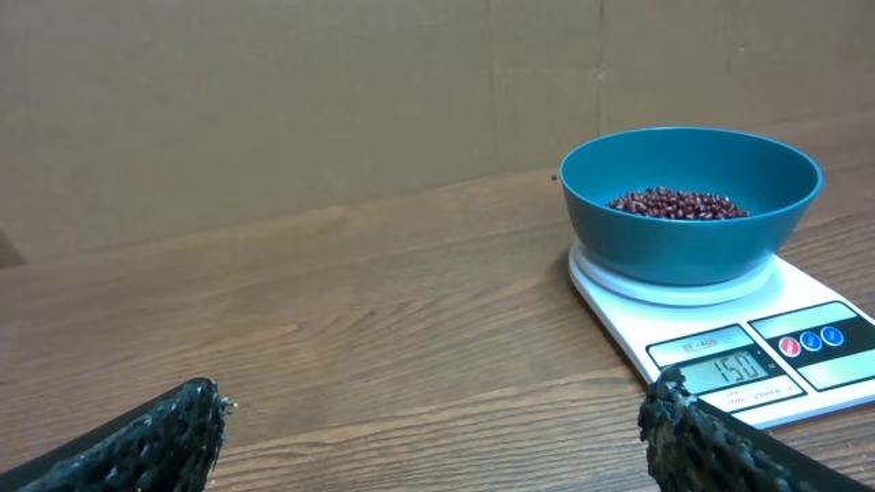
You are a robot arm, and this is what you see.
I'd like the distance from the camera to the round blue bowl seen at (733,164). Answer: Looks like 36.0 cm.
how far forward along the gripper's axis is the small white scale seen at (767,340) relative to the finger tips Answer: 15.3 cm from the fingertips.
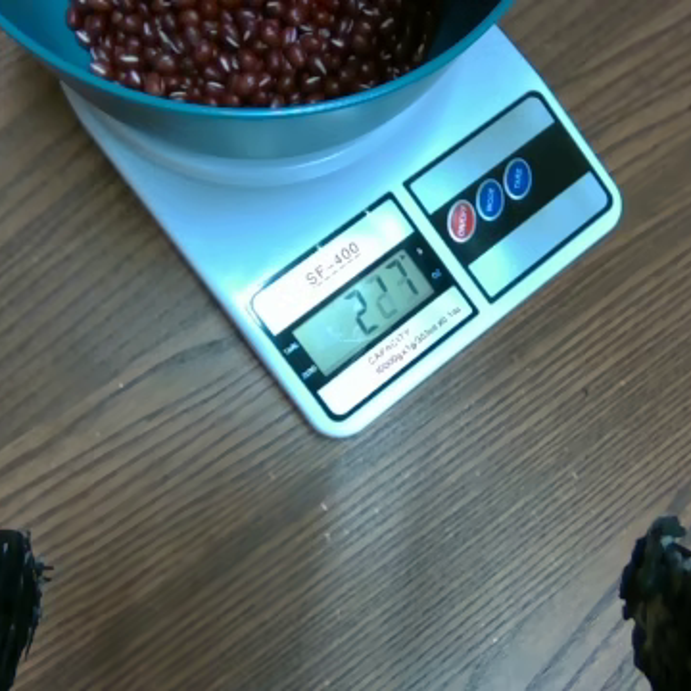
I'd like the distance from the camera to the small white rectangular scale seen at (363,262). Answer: Looks like 22.7 cm.
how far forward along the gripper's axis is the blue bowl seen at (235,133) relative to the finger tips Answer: 9.5 cm from the fingertips.
